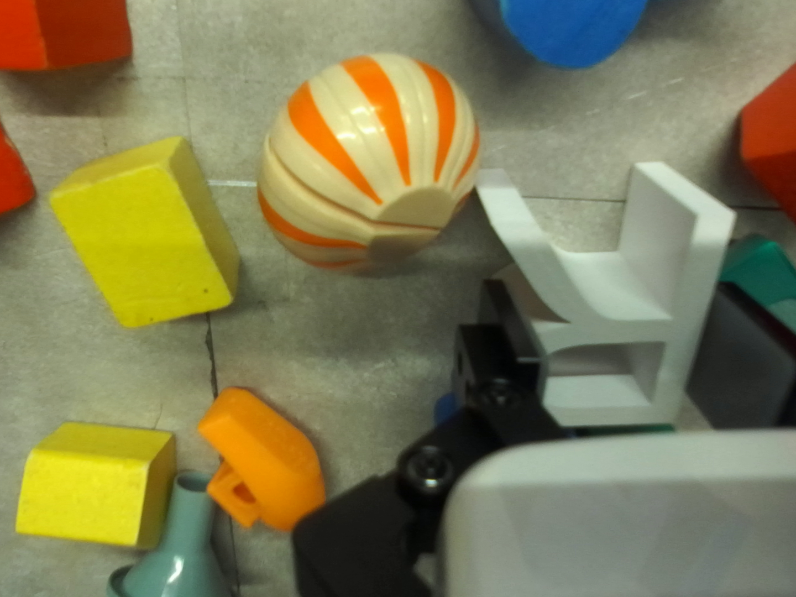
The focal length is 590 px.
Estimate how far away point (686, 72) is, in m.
0.16
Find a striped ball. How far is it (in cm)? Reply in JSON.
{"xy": [371, 161], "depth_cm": 12.4}
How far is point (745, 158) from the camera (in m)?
0.15
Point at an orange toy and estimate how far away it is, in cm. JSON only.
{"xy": [266, 459], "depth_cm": 19.8}
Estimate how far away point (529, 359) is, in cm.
11.9
